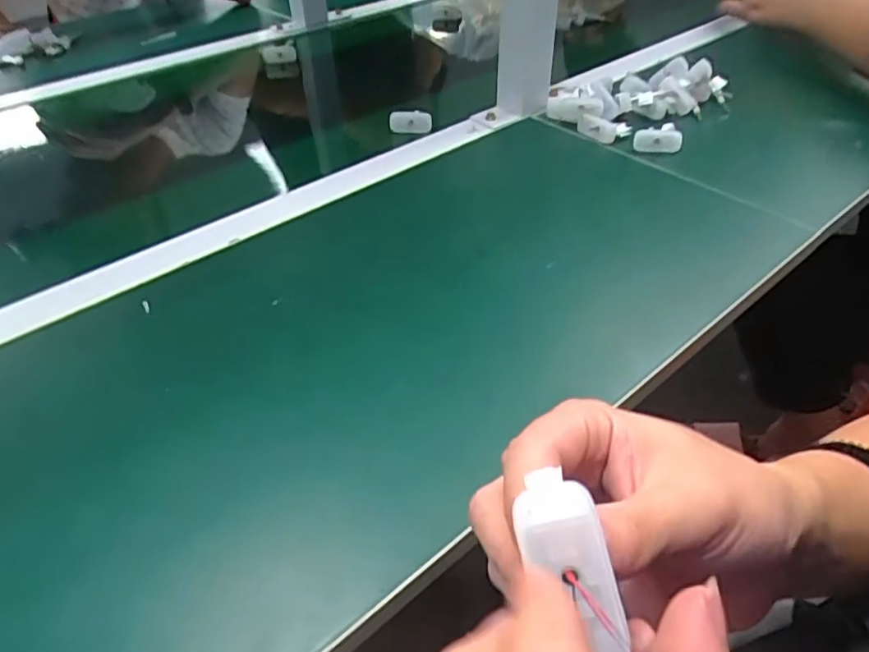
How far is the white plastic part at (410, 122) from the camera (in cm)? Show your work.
Edges: (388, 122), (432, 122)
Actual size ≈ 4.6 cm
Size in pixels = 432 - 388 = 44 px
Focal length ≈ 600 px
Depth = focal length × actual size / size in pixels = 600 × 4.6 / 44 = 62.7 cm
